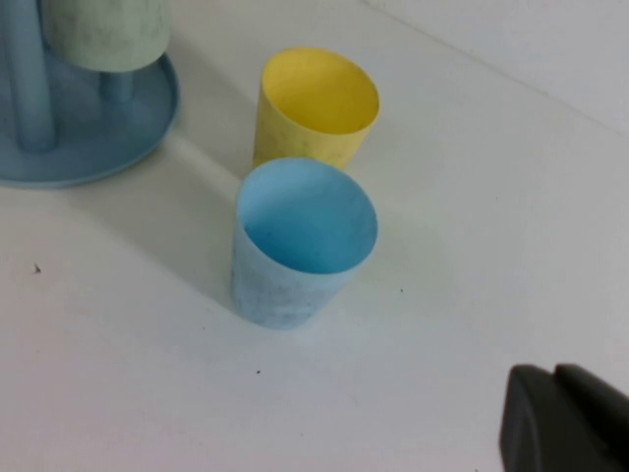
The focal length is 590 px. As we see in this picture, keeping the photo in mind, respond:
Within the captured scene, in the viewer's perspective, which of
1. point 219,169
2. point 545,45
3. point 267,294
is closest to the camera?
point 267,294

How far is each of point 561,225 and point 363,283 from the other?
0.609 ft

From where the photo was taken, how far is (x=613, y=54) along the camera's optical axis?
514mm

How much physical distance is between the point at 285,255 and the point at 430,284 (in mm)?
106

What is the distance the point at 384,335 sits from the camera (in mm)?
379

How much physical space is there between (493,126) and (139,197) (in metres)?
0.310

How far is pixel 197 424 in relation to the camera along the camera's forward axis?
31.9 cm

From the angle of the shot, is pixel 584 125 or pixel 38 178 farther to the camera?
pixel 584 125

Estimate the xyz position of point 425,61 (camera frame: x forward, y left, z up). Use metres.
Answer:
(0.549, -0.103, 0.171)

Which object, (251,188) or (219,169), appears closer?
(251,188)

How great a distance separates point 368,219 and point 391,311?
3.60 inches

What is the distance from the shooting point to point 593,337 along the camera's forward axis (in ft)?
1.381

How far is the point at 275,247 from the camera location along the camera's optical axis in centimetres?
37.5

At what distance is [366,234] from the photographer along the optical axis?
321 mm

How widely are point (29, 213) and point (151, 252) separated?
0.248 ft

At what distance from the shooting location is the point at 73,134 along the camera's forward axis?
1.324 ft

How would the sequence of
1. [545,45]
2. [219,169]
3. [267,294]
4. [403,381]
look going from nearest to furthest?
[267,294]
[403,381]
[219,169]
[545,45]

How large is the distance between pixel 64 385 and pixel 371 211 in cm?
18.5

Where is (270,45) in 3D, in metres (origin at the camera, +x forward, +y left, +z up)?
(0.508, 0.035, 0.172)

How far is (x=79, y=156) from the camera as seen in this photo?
1.291ft

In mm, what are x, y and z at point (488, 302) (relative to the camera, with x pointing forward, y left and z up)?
(415, -122, -37)

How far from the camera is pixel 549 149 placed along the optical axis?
523 mm

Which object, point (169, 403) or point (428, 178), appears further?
point (428, 178)
